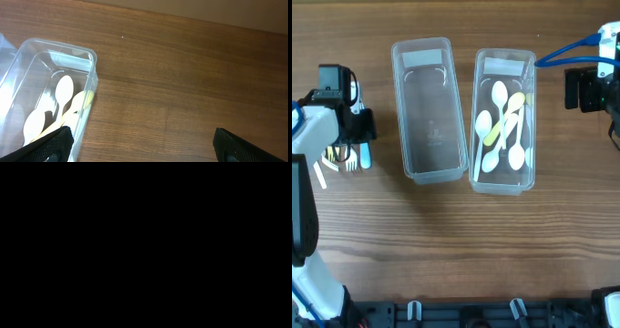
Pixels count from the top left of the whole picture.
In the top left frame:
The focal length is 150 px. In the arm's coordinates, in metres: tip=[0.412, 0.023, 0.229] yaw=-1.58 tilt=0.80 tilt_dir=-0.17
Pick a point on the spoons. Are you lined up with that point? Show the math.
Spoons: at (64, 90)
Going straight down, the gripper lands at: (124, 135)
Error right in the image ≈ -0.135 m
Error up in the image ≈ 0.089 m
Image right, in the arm's axes = (cos(yaw), sin(yaw)) = (cos(-1.58), sin(-1.58)) = (-0.009, -1.000)
Image up, in the arm's axes = (-sin(yaw), cos(yaw)) = (1.000, -0.009)
Move = error right · image right + error up · image up = -0.135 · (-0.009, -1.000) + 0.089 · (1.000, -0.009) = (0.090, 0.134) m
New position = tip + move = (0.412, 0.023) + (0.090, 0.134) = (0.502, 0.157) m
Length of the move = √(0.090² + 0.134²) = 0.161 m
Lined up (within 0.02 m)? 0.161 ≥ 0.02, so no
